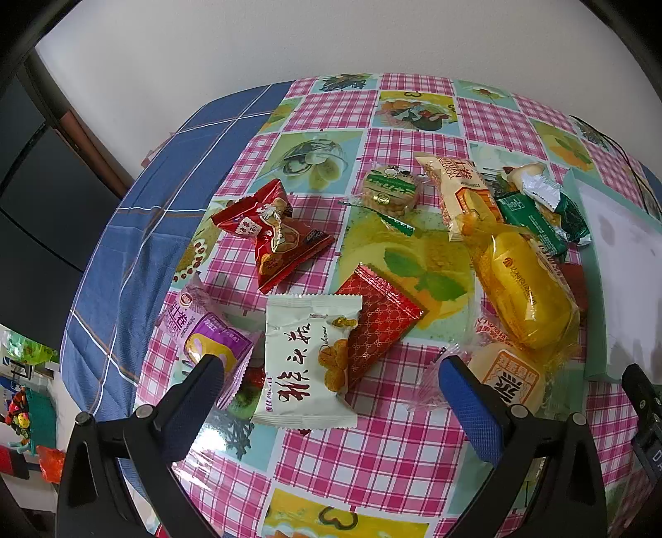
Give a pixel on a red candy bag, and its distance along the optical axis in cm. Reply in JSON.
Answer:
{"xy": [273, 234], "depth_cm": 18.6}

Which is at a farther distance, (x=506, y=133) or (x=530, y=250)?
(x=506, y=133)

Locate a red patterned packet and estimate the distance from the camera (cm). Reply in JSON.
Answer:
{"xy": [383, 321], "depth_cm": 16.7}

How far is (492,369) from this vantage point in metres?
0.110

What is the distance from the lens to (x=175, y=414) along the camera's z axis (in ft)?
0.204

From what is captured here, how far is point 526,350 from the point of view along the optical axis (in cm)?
10.6

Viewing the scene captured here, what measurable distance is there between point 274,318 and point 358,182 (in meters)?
0.155

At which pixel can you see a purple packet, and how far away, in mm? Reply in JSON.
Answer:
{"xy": [207, 335], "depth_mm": 157}

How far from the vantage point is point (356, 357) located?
0.526 ft

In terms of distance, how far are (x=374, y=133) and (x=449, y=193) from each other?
0.491 feet

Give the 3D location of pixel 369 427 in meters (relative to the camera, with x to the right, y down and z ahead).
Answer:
(0.026, 0.093, 0.146)

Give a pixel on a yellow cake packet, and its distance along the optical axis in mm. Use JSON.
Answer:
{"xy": [524, 290], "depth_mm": 107}

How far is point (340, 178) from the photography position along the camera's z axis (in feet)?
0.791

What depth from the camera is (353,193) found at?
0.229 m

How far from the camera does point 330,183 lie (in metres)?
0.241

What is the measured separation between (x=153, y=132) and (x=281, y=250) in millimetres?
914

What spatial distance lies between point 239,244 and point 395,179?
156mm

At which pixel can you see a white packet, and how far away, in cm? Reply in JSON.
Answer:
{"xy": [308, 364], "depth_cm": 14.3}

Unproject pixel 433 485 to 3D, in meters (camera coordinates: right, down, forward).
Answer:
(0.068, 0.131, 0.117)

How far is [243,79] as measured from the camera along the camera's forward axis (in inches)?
16.36

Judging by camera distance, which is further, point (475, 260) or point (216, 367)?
point (475, 260)

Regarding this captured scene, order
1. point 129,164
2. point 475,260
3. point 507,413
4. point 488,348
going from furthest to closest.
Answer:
1. point 129,164
2. point 475,260
3. point 488,348
4. point 507,413
